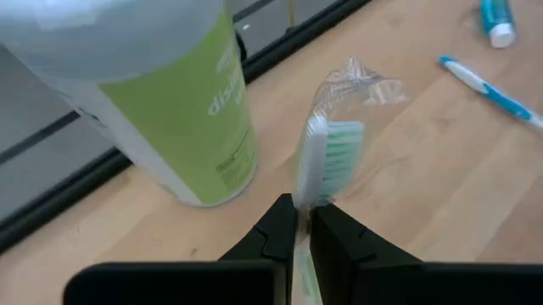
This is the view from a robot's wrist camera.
The camera depth at point <81, 25> is ten centimetres.
A straight line from point <446, 126> to point <176, 176> would be twenty-nine centimetres long.
Point <176, 176> appears at a camera distance of twenty-one centimetres.
